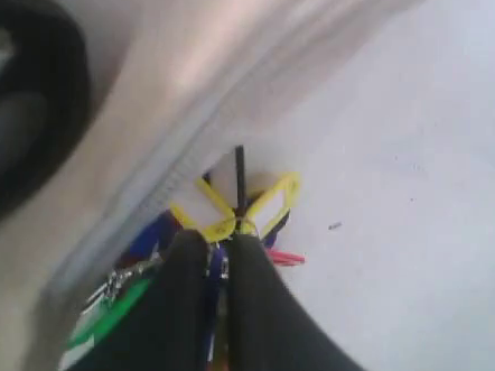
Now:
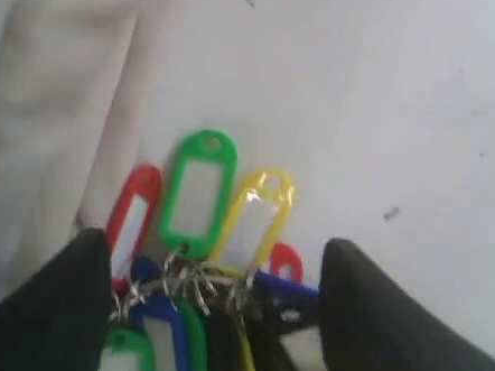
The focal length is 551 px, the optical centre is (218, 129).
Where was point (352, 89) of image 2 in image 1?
[335, 130]
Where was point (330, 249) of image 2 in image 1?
on the gripper
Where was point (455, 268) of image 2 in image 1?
[363, 275]
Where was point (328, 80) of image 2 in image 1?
[320, 119]
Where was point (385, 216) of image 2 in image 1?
[328, 229]
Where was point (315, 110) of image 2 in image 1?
[303, 140]
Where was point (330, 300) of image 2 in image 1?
on the gripper
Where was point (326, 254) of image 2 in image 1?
on the gripper
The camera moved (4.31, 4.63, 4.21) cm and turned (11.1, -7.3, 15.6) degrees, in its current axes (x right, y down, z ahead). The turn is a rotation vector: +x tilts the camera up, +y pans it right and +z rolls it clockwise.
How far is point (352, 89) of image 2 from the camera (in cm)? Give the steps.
In image 1: (335, 130)
Lens distortion: small
With the camera's turn undone = (335, 130) rotated by (-11.1, 7.3, -15.6) degrees = (423, 196)
Shift in y = 196 - 89 = 107 px
Pixels from centre = 196 - 129 = 67 px
Depth = (focal length · move down - pixels from centre · move ahead) / shift = (551 · 4.63 - 67 · 4.21) / 107 = (2551.13 - 282.07) / 107 = 2269.06 / 107 = 21.2 cm
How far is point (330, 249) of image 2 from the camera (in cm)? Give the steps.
In image 1: it moves with the camera, so can't triangulate
Depth by eye ≈ 11.1 cm
